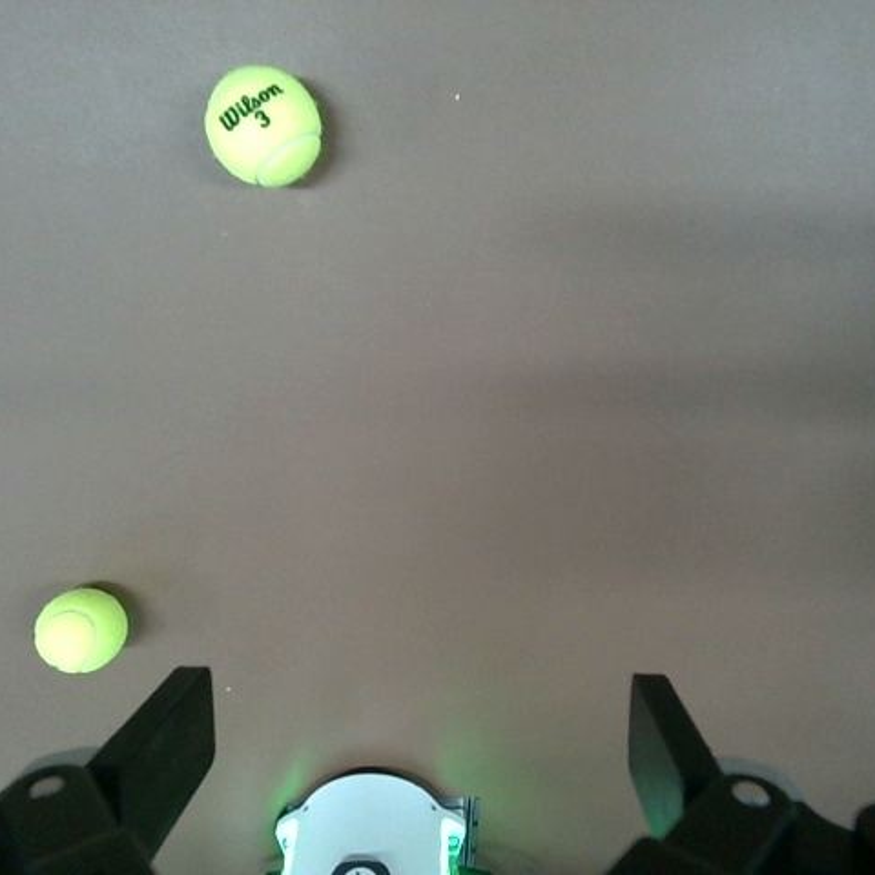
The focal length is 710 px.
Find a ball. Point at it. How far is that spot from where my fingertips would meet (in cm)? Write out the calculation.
Where the fingertips would meet: pixel (422, 712), depth ≈ 16.4 cm
Ball: pixel (265, 128), depth ≈ 40.8 cm
Ahead = object depth − fingertip depth = 40.8 − 16.4 = 24.4 cm
Right of the fingertips ≈ -10.7 cm
Down from the fingertips ≈ -24.6 cm
Distance = √(ahead² + right² + down²) = √(24.4² + (-10.7)² + (-24.6)²) = 36.3 cm
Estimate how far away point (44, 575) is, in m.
0.583
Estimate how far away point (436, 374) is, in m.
0.533
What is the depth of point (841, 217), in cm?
50.1
